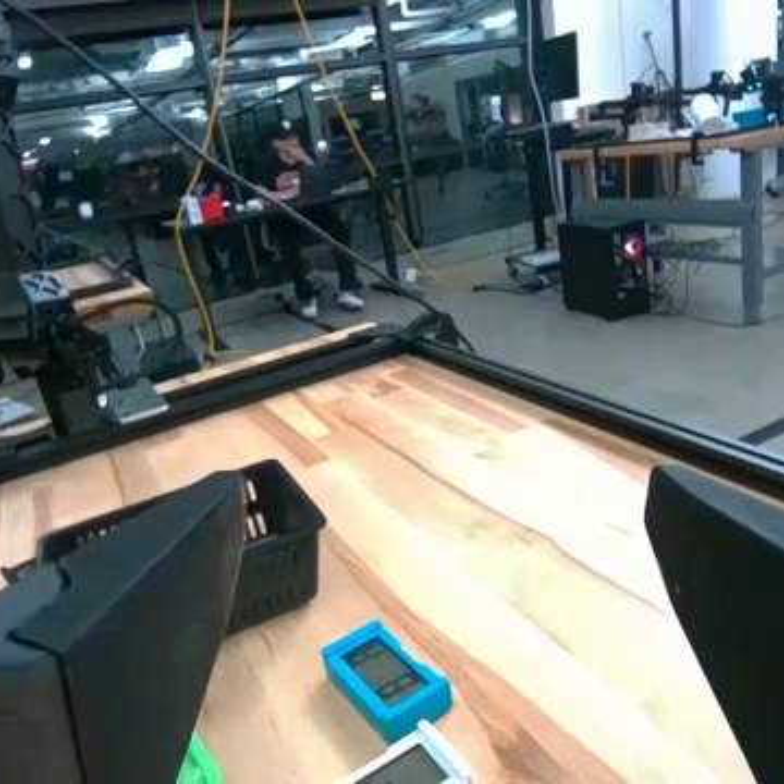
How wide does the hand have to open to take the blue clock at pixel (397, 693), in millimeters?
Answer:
35 mm wide.
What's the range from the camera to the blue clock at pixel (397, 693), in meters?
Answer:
About 0.321 m.
